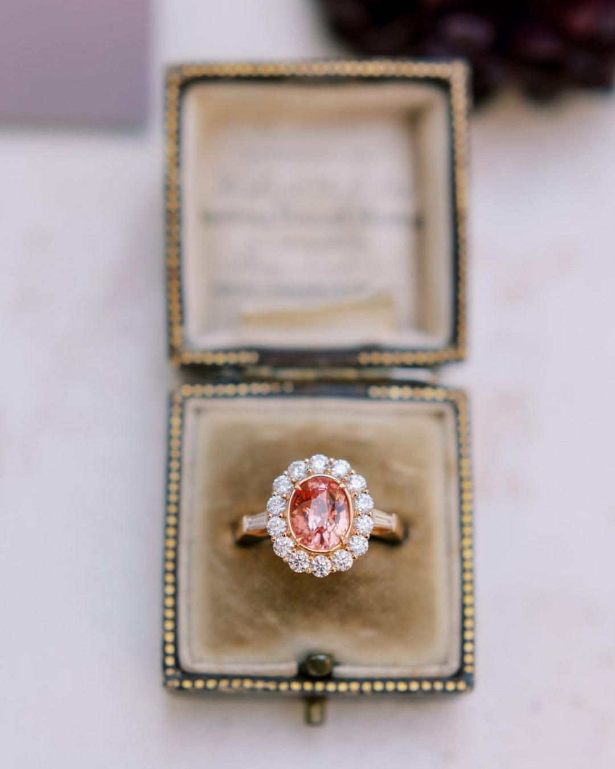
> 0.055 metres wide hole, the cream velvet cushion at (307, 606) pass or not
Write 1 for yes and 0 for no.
1
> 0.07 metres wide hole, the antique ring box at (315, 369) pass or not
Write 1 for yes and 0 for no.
1
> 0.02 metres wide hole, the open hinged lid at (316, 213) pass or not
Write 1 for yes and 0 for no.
0
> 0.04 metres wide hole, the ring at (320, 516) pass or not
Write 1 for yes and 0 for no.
1
